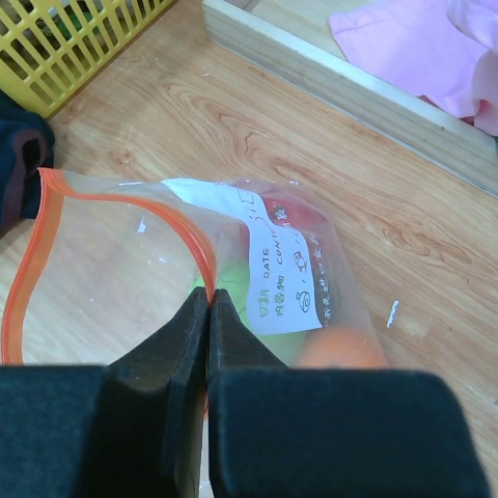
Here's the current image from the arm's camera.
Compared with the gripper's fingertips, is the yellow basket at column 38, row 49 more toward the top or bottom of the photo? The yellow basket at column 38, row 49 is nearer the top of the photo than the gripper's fingertips.
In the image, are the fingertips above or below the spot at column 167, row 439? The fingertips appear above the spot at column 167, row 439 in the image.
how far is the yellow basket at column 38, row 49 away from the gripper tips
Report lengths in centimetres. Distance from the claw tips to the yellow basket at column 38, row 49 is estimated at 36.4 cm.
